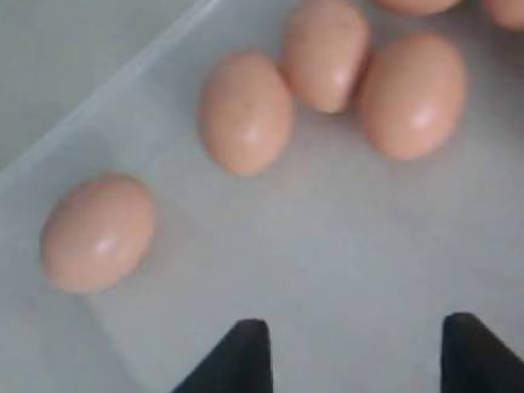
Give me the width of the egg at column 410, row 95, please. Answer in m. Answer in a sentence.
=> A gripper closing on the egg at column 410, row 95 needs an opening of about 0.046m.
If I'm looking through this camera, how far away is the egg at column 410, row 95 (m)? Answer in a sentence.
=> The egg at column 410, row 95 sits 0.241m from the camera.
